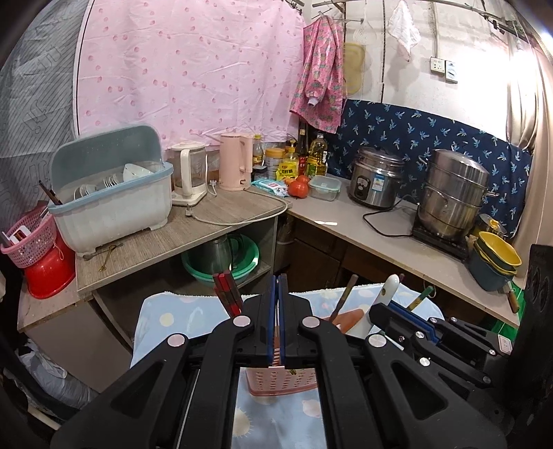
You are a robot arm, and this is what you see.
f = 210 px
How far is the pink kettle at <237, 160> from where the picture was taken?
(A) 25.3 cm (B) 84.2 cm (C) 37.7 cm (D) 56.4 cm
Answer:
B
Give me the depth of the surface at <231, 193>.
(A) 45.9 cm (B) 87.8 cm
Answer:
B
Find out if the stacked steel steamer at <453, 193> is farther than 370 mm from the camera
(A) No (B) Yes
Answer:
B
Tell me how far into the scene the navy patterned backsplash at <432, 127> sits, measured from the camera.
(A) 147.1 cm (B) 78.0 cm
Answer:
B
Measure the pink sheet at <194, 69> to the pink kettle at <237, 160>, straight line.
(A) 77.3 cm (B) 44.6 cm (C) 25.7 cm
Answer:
B
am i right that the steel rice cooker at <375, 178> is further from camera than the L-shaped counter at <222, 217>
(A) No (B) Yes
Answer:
B
